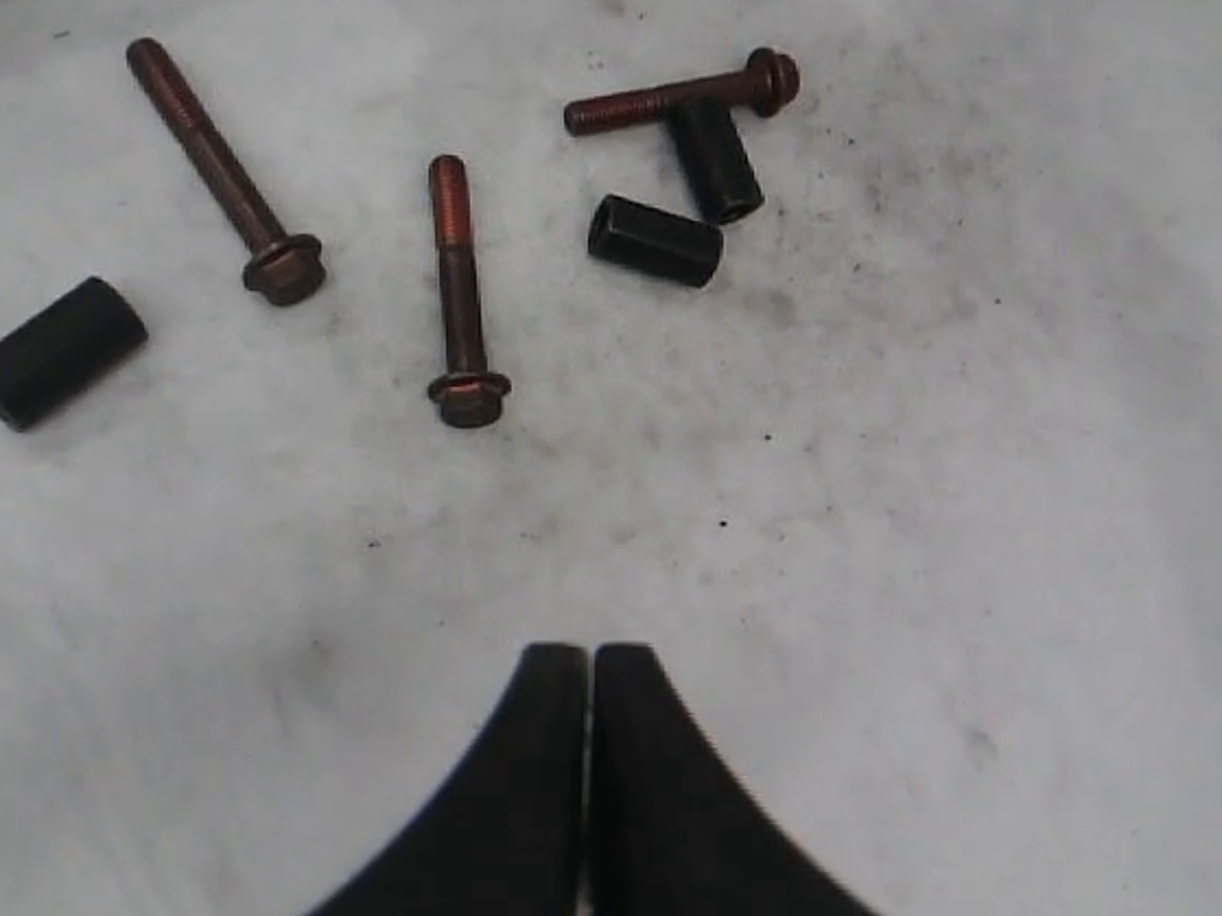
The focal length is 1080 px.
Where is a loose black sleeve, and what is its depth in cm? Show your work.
Location: (55, 348)
Endpoints: (31, 318), (82, 391)
Apparent span = √((82 − 31)² + (391 − 318)²) = 89 px
Actual span ≈ 1.8 cm
Depth = focal length × actual span ÷ apparent span = 1080 × 1.8 ÷ 89 = 21.8 cm
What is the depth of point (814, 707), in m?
0.28
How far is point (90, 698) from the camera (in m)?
0.23
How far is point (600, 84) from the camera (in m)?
0.32
